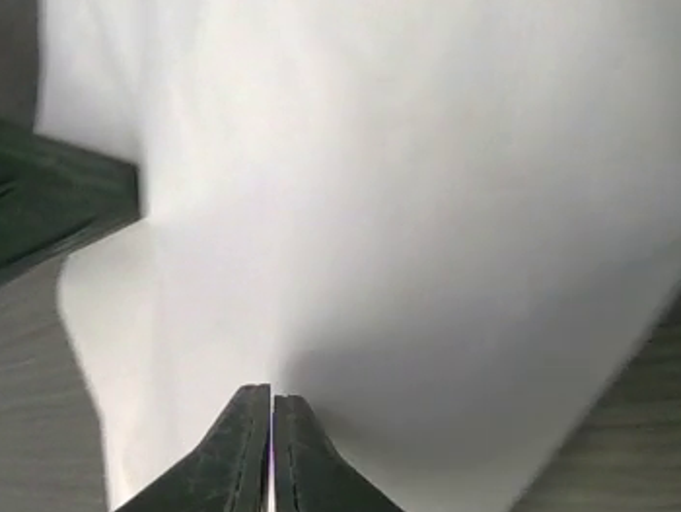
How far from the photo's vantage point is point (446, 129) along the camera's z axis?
5.85 inches

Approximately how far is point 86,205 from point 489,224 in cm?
11.9

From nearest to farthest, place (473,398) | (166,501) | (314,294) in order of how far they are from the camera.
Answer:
(166,501) → (473,398) → (314,294)

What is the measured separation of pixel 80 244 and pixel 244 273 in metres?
0.058

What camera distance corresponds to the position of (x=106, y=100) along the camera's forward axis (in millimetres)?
228

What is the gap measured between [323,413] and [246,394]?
0.053 m

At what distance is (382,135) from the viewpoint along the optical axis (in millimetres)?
159

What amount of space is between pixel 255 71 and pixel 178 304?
7.3cm

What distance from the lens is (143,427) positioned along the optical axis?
246 millimetres

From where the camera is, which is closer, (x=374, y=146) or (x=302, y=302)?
(x=374, y=146)

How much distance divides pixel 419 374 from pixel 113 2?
13.7cm

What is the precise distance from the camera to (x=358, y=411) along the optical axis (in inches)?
7.03

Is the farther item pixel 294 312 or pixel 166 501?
pixel 294 312

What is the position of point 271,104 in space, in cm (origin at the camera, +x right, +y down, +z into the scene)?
(-1.6, -3.5, 17.8)

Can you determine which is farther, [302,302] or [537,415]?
[302,302]

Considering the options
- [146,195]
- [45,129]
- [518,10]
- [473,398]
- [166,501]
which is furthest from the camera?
[45,129]

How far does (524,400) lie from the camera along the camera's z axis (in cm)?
15.1

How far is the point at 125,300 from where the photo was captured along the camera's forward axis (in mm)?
234

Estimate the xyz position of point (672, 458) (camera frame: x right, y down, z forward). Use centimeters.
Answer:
(5.7, 3.5, 13.3)

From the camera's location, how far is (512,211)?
14.3 cm

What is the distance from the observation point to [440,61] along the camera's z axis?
0.481 feet

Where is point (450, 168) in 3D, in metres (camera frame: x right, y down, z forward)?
(0.021, -0.016, 0.149)
